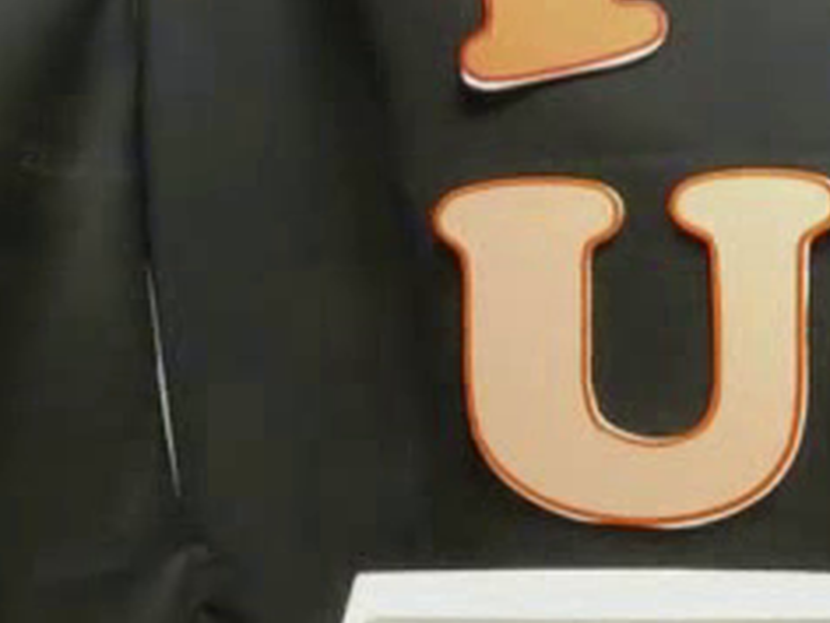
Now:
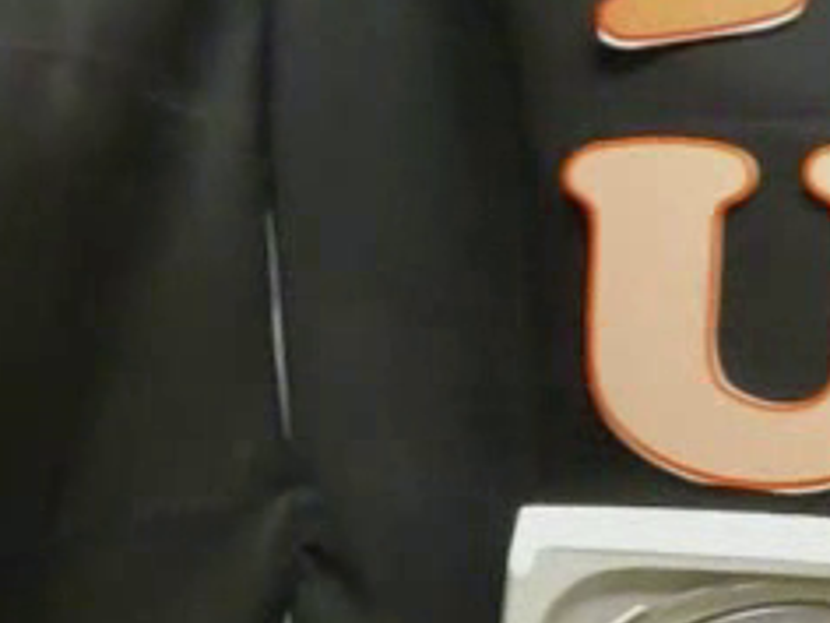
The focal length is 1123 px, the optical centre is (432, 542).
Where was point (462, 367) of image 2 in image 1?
[344, 418]
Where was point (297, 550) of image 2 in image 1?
[194, 607]
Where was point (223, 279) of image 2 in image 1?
[103, 339]
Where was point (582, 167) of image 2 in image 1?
[451, 212]
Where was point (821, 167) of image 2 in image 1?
[686, 199]
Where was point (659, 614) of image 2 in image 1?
out of view
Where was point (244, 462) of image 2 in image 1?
[135, 520]
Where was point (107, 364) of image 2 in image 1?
out of view
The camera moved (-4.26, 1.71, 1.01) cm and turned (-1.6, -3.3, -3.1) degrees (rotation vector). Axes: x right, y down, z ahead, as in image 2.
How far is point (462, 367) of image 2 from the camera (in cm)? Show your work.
In image 1: (344, 418)
Lens distortion: too large to triangulate
Estimated depth ≈ 101.4 cm
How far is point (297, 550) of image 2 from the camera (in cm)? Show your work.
In image 1: (194, 607)
Lens distortion: too large to triangulate
Estimated depth ≈ 109.1 cm
